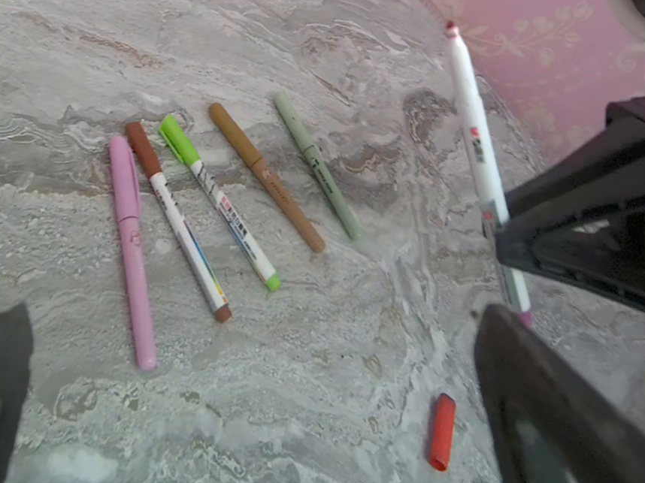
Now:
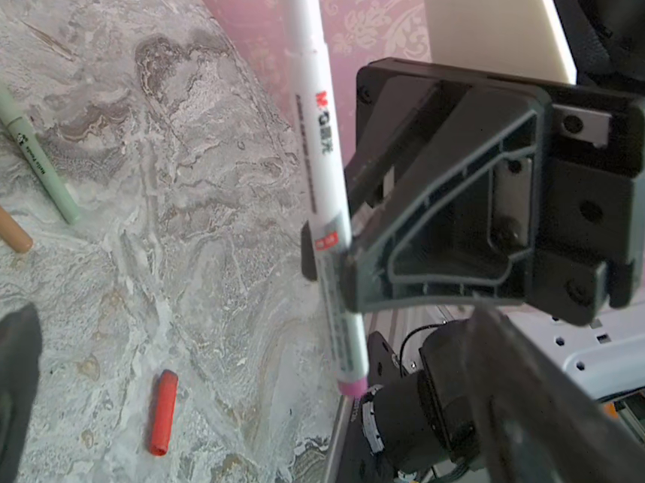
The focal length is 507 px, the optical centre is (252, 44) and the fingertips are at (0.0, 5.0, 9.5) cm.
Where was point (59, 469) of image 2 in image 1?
[351, 439]
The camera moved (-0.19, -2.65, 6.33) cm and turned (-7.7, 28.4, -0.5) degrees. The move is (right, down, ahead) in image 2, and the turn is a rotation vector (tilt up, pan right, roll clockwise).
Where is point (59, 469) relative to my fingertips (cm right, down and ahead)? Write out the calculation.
Match in image 1: (351, 439)
Lens distortion: small
Without the rotation = (351, 439) rotated by (7.7, -28.4, 0.5) degrees = (93, 348)
Parallax in y = 348 - 469 = -121 px
Pixels from centre = 348 - 44 = 304 px
Depth = (focal length · move down - pixels from centre · move ahead) / parallax = (507 · (-2.65) - 304 · 6.33) / (-121) = (-1343.55 - 1924.32) / (-121) = -3267.87 / (-121) = 27.0 cm
Right of the camera ≈ -10.3 cm
Down from the camera ≈ 21.3 cm
From the fingertips = (right, down, depth) - fingertips = (-10.3, 21.3, 27.0) - (0.0, 5.0, 9.5) = (-10.3, 16.3, 17.5) cm
Between the fingers? no
